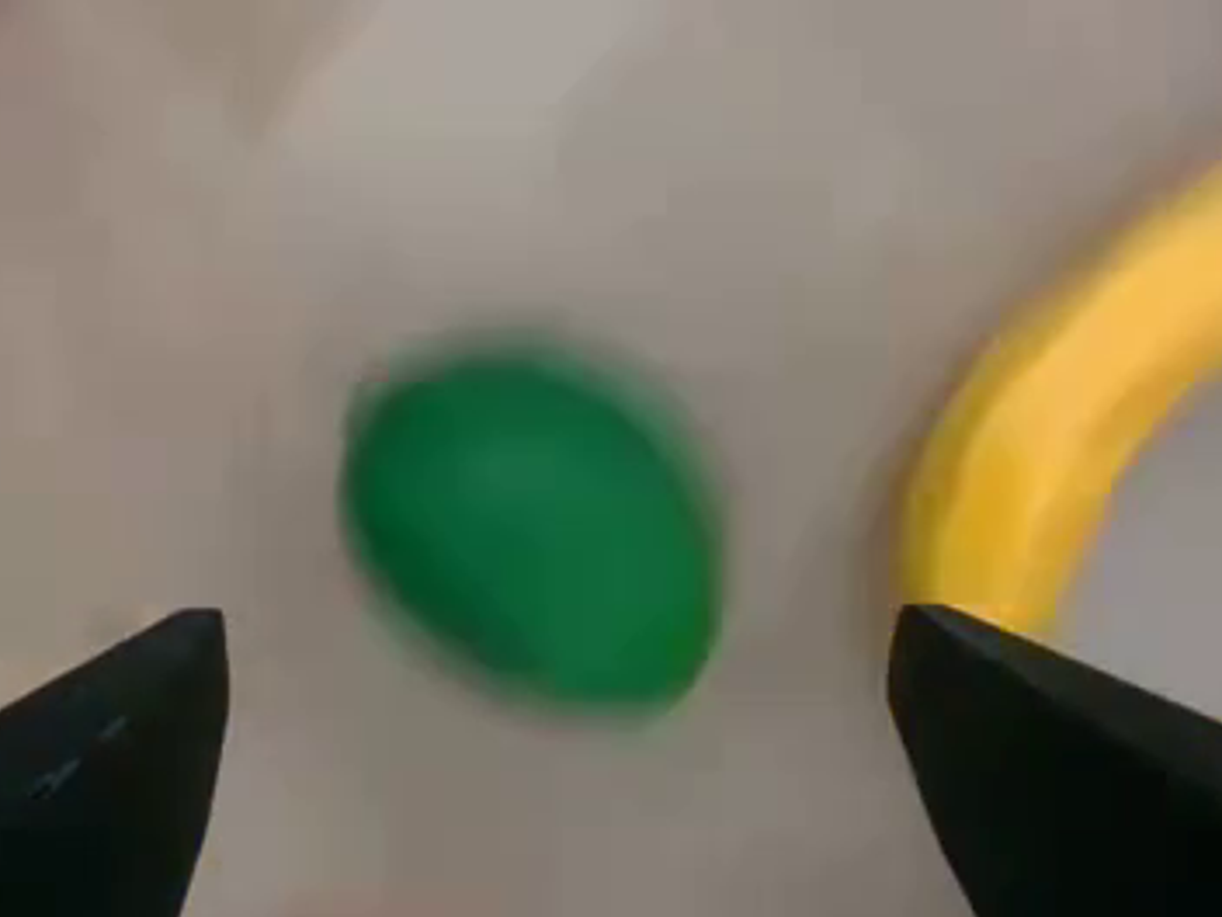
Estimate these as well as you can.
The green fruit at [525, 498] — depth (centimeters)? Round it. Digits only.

20

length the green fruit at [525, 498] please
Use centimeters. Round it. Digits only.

8

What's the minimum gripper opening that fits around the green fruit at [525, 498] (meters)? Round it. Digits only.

0.05

